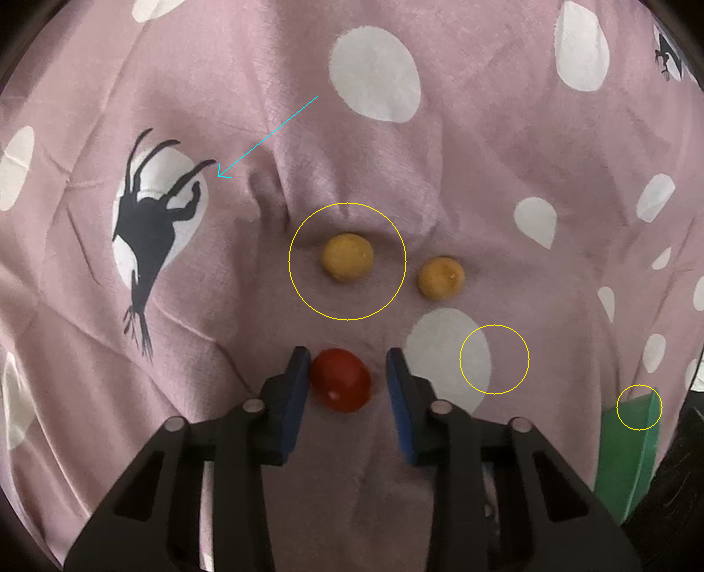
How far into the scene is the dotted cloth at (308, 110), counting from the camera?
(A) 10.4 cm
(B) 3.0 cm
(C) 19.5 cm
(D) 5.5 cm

A

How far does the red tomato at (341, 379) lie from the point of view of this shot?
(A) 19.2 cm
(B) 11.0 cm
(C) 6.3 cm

B

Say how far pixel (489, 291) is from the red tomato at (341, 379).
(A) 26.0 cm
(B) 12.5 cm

B

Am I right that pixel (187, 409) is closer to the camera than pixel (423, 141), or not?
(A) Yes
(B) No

A

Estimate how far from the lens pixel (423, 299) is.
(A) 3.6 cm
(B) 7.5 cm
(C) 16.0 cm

C

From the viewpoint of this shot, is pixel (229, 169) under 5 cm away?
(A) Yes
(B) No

B

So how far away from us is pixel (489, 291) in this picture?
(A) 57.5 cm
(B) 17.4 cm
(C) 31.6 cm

B

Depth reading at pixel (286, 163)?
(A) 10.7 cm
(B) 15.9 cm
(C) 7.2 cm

A

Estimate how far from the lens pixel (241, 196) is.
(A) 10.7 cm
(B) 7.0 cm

A

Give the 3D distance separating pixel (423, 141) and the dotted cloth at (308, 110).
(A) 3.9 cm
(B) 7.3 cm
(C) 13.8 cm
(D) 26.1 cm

B

